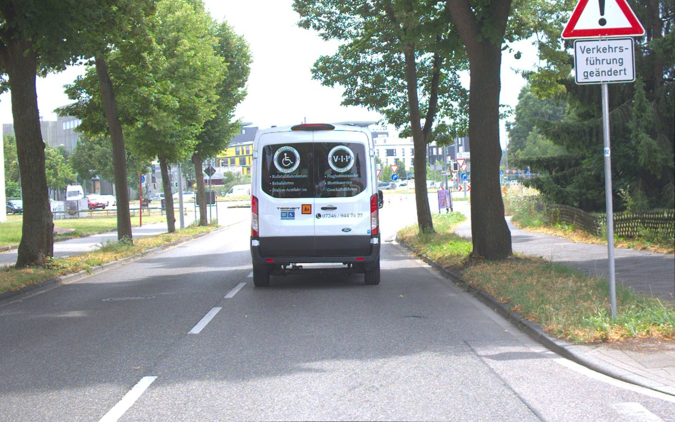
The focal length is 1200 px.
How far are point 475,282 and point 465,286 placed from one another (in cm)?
71

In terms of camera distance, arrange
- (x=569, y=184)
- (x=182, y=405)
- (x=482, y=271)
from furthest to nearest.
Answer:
1. (x=569, y=184)
2. (x=482, y=271)
3. (x=182, y=405)

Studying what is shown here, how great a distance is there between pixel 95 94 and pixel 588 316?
80.8 ft

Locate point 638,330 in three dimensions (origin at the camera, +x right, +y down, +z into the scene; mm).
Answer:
(2861, 1154, 11347)

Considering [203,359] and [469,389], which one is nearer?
[469,389]

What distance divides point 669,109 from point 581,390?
36.9 metres

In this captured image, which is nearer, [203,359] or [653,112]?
[203,359]

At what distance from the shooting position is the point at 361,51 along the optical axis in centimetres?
3397

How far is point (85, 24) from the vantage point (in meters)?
23.9

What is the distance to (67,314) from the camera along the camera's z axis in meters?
16.2

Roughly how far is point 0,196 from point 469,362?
57512 millimetres

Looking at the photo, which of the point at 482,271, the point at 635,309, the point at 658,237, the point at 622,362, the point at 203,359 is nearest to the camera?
the point at 622,362

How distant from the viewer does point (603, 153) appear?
4400cm

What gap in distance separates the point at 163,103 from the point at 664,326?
24.7m

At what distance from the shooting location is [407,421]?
8045mm

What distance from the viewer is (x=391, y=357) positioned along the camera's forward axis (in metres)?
11.0

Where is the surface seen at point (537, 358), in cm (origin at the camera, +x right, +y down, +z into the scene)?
(182, 136, 1088)

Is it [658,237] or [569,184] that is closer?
[658,237]

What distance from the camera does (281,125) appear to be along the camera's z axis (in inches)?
702

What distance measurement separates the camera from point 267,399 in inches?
346

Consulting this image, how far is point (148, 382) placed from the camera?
9.69 metres

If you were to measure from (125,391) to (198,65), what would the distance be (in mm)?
35166

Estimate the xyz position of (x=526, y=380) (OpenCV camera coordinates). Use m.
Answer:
(1.52, 1.37, 9.58)
